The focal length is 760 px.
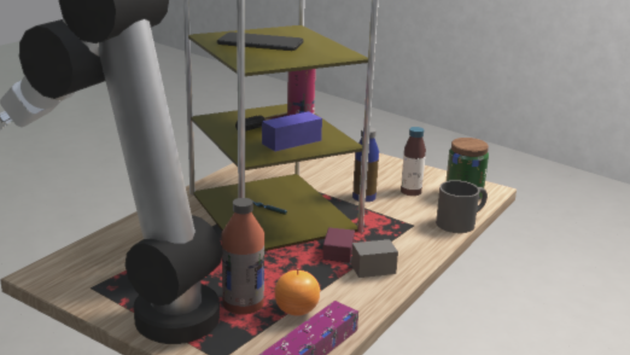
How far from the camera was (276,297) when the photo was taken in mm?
1168

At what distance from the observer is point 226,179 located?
1649 mm

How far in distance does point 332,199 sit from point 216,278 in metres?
0.378

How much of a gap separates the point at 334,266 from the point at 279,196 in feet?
0.933

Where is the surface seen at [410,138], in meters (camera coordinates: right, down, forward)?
(0.197, -0.081, 1.566)

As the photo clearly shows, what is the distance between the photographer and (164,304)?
1083 millimetres

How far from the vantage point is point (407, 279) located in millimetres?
1299

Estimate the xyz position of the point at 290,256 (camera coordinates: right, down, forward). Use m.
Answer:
(-0.044, 0.141, 1.352)

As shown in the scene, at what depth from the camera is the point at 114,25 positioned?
94.6 cm

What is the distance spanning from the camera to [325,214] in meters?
1.495

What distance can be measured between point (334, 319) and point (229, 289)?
17.2 cm

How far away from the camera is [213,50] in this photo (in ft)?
4.384

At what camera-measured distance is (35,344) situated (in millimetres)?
2447

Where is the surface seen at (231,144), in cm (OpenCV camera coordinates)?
(-15.3, -6.0, 137.3)

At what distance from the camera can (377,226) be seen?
57.86 inches
